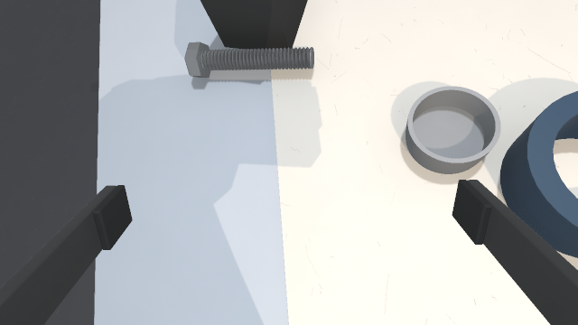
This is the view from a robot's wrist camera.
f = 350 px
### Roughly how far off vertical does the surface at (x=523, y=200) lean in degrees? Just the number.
0

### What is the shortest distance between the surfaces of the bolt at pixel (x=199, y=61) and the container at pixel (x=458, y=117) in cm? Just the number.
9.7

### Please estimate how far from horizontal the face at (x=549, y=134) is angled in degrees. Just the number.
0

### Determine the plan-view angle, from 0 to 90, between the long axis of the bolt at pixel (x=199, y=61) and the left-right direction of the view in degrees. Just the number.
7

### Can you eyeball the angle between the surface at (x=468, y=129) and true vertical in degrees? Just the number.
90

